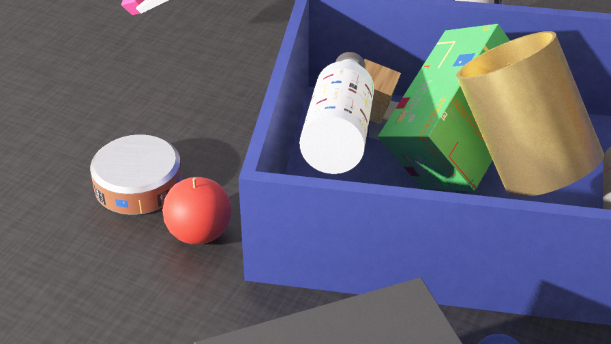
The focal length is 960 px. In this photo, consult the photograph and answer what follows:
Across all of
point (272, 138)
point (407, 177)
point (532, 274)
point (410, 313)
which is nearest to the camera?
point (410, 313)

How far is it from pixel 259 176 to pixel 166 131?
261 mm

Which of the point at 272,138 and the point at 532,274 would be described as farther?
the point at 272,138

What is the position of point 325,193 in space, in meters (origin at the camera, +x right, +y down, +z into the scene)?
(0.016, 0.017, 0.760)

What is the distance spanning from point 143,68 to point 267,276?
358mm

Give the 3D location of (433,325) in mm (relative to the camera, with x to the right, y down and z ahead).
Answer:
(91, 109, 681)

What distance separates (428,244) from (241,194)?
157mm

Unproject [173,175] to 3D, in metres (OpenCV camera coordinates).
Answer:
(-0.124, 0.004, 0.901)

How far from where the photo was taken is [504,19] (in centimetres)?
96.0

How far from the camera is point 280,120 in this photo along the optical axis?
2.881ft

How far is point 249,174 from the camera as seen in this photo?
0.77m

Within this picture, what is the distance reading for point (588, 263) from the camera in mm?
764

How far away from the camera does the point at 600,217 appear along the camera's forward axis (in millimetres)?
732

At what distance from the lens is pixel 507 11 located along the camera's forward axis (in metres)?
0.95

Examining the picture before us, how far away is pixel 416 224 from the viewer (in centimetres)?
76.6

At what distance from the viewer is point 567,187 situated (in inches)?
36.69

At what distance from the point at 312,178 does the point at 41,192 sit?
0.31m

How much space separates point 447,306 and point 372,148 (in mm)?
214

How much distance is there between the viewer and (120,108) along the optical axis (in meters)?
1.03

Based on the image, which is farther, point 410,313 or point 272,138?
point 272,138

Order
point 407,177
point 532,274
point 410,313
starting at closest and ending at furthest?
point 410,313 < point 532,274 < point 407,177

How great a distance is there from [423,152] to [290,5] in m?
0.39

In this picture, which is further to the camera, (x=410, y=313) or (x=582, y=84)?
(x=582, y=84)
